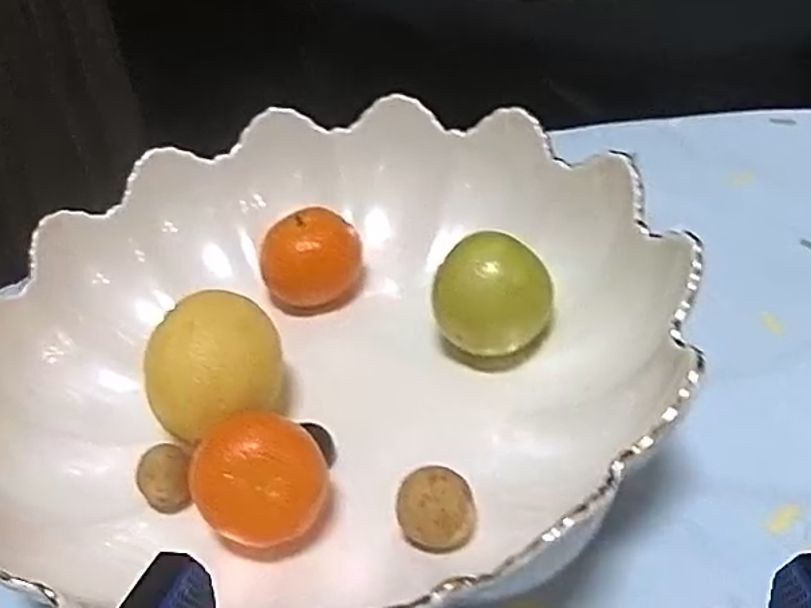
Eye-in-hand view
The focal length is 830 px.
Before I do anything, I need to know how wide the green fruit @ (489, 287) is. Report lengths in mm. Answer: 47 mm.
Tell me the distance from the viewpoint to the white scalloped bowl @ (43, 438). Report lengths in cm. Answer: 28.6 cm.
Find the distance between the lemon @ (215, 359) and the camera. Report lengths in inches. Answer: 10.9 in.
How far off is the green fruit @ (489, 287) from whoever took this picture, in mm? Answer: 307 mm.
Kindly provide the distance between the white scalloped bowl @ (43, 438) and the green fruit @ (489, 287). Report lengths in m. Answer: 0.184 m.
